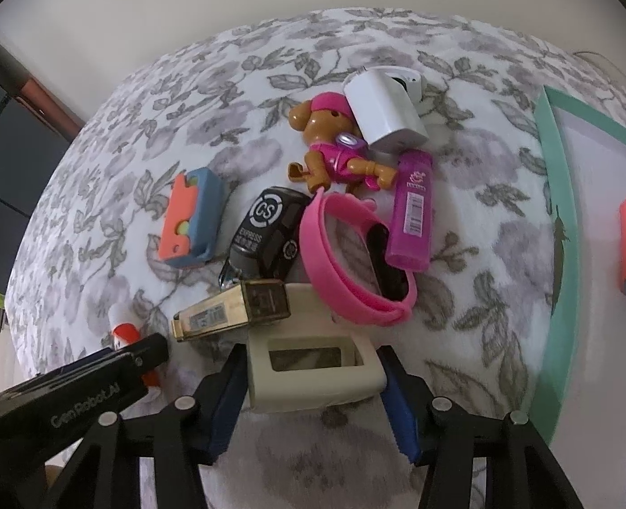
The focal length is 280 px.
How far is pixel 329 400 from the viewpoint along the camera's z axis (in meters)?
0.090

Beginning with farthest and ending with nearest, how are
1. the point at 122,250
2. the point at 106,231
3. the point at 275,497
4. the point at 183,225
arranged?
the point at 106,231, the point at 122,250, the point at 183,225, the point at 275,497

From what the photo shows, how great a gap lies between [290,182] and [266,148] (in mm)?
44

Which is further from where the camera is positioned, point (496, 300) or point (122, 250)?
point (122, 250)

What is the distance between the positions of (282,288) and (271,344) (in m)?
0.023

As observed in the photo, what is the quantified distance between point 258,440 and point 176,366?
7.0cm

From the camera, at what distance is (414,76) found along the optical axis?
0.168 m

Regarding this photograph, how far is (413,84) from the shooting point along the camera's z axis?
161mm

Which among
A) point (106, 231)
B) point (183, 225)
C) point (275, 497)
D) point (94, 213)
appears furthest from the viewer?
point (94, 213)

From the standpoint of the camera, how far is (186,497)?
1.48 inches

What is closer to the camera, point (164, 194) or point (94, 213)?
point (164, 194)

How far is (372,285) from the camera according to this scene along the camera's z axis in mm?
136

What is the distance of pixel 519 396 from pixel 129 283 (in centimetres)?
27.0

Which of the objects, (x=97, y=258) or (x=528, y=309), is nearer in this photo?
(x=528, y=309)

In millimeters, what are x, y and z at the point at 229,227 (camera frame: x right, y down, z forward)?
(-55, -18, 175)

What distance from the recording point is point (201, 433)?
0.062m

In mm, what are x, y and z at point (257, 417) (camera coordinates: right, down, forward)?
(-29, 84, 124)

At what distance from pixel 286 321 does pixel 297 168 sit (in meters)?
0.099

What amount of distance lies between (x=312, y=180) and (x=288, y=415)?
121mm

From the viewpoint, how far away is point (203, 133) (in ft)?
0.761

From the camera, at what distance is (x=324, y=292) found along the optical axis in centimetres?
10.6

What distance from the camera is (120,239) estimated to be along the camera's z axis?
0.212 metres

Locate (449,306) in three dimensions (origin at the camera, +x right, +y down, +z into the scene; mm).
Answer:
(67, 24, 121)
